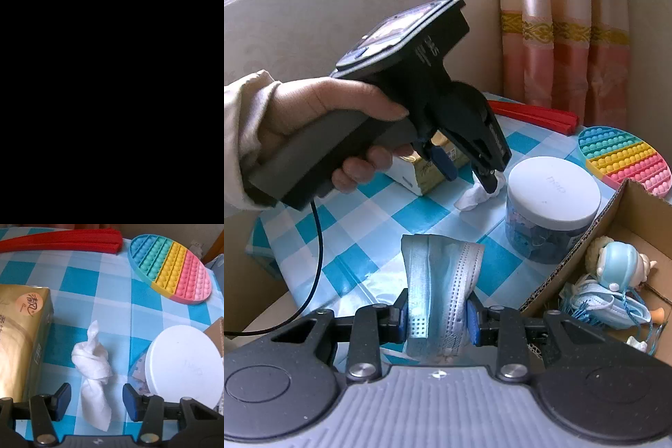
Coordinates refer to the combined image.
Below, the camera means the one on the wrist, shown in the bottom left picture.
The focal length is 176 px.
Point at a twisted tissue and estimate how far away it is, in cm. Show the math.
Pixel: (94, 373)
Opposite edges: (86, 340), (105, 431)
Size in pixels = sqrt((105 - 86)**2 + (431 - 340)**2) = 93 px
Actual size ~ 9.9 cm
Depth = focal length * actual size / size in pixels = 176 * 9.9 / 93 = 18.7 cm
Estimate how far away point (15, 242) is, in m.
0.279
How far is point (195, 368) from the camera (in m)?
0.160
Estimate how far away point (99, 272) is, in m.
0.288
